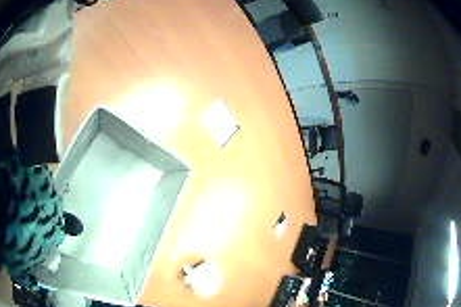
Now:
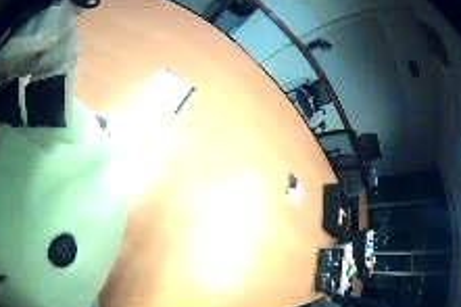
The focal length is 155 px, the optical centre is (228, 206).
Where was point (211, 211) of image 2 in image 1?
[219, 233]
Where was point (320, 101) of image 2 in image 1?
[327, 145]
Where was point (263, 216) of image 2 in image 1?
[252, 242]
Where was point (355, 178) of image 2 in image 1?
[332, 224]
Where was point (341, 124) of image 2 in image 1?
[337, 174]
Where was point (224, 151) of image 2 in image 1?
[242, 187]
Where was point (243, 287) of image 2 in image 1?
[221, 292]
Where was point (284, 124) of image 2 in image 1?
[291, 168]
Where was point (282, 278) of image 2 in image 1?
[249, 292]
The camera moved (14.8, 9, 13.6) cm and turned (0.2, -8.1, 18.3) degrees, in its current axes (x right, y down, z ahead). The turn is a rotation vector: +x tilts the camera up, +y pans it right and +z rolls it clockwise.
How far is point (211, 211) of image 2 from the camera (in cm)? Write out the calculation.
Same point in image 1: (219, 233)
Lens distortion: small
With the camera's turn undone = (219, 233) rotated by (-0.2, 8.1, -18.3) degrees = (250, 232)
Disparity in x = 250 - 211 = 39 px
Pixels from centre = 250 - 228 = 22 px
Depth = (focal length · move right - pixels from centre · move ahead) / disparity = (155 · 14.8 - 22 · 13.6) / 39 = (2294 - 299.2) / 39 = 1994.8 / 39 = 51.1 cm
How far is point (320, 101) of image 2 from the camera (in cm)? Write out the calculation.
Same point in image 1: (327, 145)
Lens distortion: too large to triangulate
Depth by eye ≈ 212.6 cm
